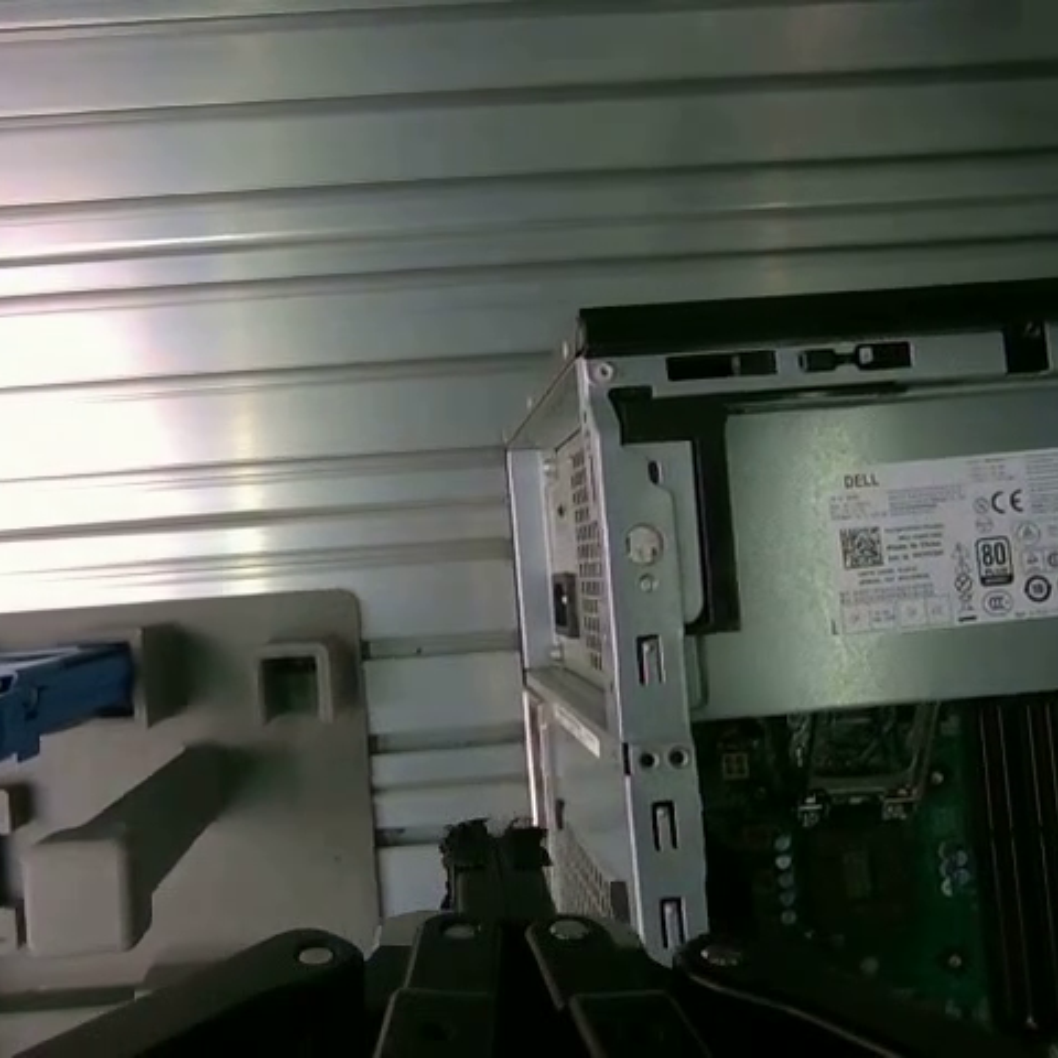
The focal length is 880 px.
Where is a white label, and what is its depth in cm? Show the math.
Pixel: (975, 538)
Endpoints: (970, 456), (986, 623)
Size in the image = sqrt((986 - 970)**2 + (623 - 456)**2) = 168 px
Real size ~ 4.2 cm
Distance = focal length * real size / size in the image = 880 * 4.2 / 168 = 22.0 cm
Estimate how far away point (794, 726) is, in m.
0.35
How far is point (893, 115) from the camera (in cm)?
38.5
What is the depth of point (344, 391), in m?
0.37
